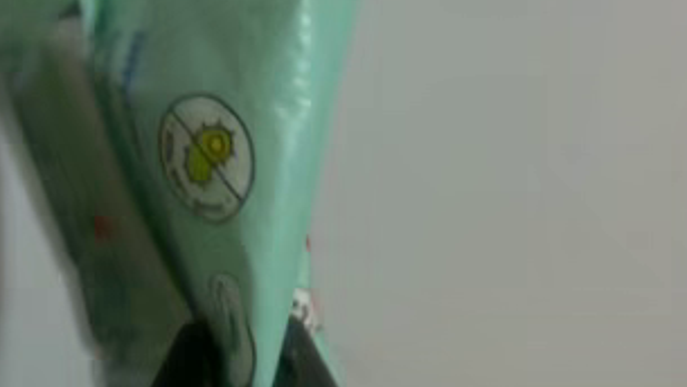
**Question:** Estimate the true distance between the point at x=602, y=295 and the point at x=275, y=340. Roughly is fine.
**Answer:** 0.26 m

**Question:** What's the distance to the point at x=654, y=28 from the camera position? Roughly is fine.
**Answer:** 0.26 m

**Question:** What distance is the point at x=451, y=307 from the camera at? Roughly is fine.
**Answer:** 0.28 m

